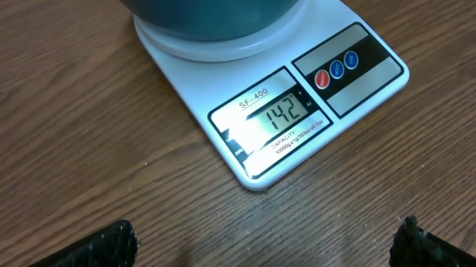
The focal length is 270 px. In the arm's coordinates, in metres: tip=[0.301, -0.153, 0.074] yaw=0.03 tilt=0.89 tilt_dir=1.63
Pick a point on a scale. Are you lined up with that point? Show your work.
Scale: at (278, 86)
Where the gripper would land if lowered straight down: (271, 249)
Error right in the image ~ 0.004 m
Error up in the image ~ 0.105 m
Image right, in the arm's axes = (cos(yaw), sin(yaw)) = (cos(0.03), sin(0.03)) = (1.000, 0.030)
Image up, in the arm's axes = (-sin(yaw), cos(yaw)) = (-0.030, 1.000)
Move = error right * image right + error up * image up = 0.004 * (1.000, 0.030) + 0.105 * (-0.030, 1.000) = (0.001, 0.105) m
Goal = tip + move = (0.301, -0.153) + (0.001, 0.105) = (0.302, -0.048) m
Distance to move = sqrt(0.001**2 + 0.105**2) = 0.105 m
Lined up (within 0.02 m)? 0.105 >= 0.02, so no
